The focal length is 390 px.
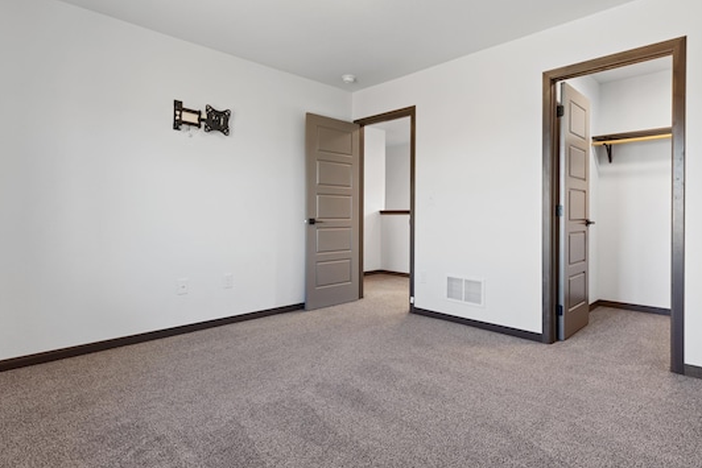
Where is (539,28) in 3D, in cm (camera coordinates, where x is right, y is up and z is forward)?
(150, 165, 313)

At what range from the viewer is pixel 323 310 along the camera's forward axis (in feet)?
14.0

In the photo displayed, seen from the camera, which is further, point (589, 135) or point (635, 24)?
point (589, 135)

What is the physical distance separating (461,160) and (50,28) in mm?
3406

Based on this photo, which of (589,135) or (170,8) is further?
(589,135)

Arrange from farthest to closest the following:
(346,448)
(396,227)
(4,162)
1. (396,227)
2. (4,162)
3. (346,448)

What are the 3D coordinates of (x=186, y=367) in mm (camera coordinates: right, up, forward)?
(-1102, -888, 2657)

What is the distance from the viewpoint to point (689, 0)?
2509mm

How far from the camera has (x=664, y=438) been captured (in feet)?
6.08

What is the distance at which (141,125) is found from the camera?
122 inches

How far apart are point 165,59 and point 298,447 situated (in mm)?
3111

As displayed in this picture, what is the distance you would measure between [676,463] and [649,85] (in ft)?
13.1

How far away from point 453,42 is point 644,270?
3.19 meters

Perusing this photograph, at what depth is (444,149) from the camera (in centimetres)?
387

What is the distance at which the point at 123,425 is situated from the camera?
6.26ft

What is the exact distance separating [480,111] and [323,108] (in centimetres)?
178

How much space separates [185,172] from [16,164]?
114 centimetres

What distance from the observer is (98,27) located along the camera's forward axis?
2.85 meters

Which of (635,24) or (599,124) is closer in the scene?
(635,24)

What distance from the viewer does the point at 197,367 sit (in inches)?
105

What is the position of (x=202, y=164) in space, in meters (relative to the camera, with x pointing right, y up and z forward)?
(-1.34, 0.63, 3.49)

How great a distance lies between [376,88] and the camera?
4.51 metres

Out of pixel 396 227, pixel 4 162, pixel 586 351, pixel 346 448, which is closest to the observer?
pixel 346 448
